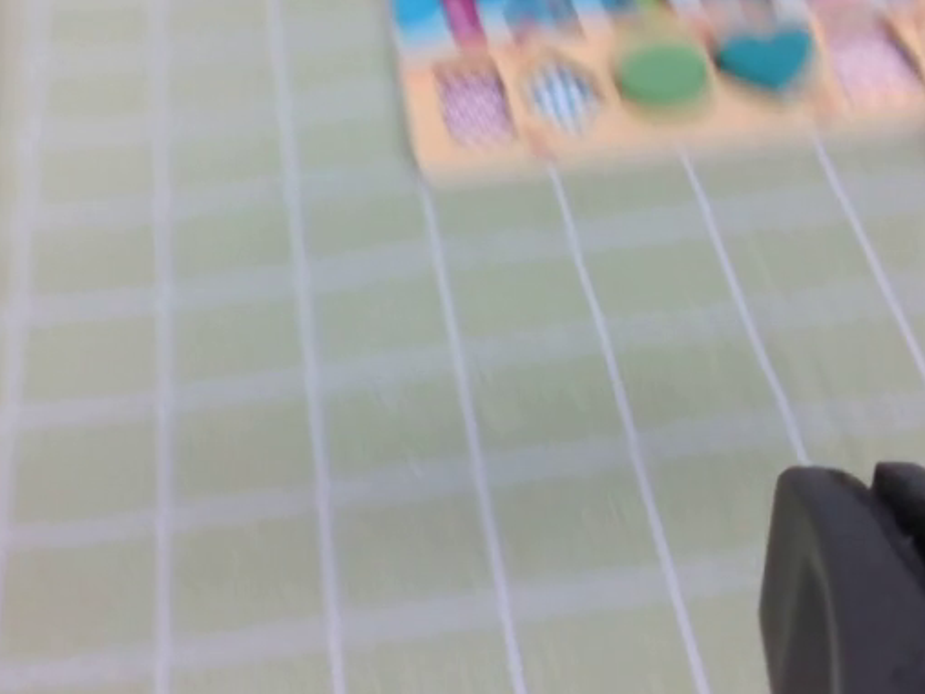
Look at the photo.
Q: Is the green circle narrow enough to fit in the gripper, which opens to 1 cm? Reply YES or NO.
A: NO
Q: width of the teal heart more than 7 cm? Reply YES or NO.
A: NO
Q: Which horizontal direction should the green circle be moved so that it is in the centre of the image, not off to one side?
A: left
